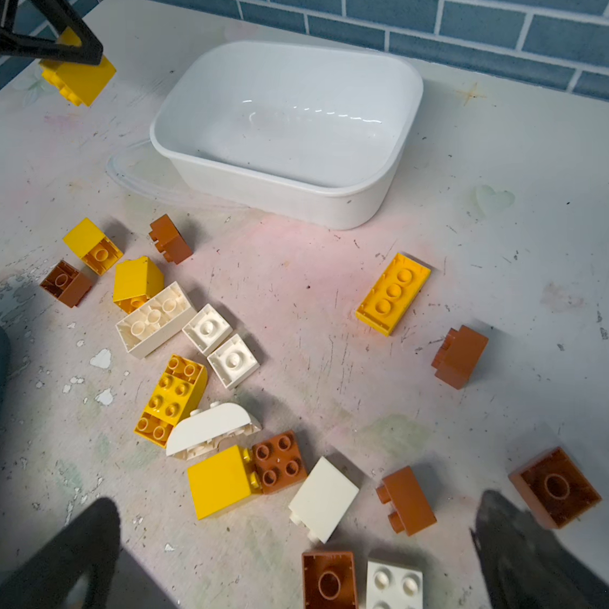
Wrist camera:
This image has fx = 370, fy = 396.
Query: If I poke the heart at pixel (492, 200) on its right side, will it slide toward the centre of the photo?
Result: Yes
Query: Suppose the picture is rotated 180 degrees. Which side of the gripper would the heart at pixel (492, 200) then be on, right or left?
Result: Left
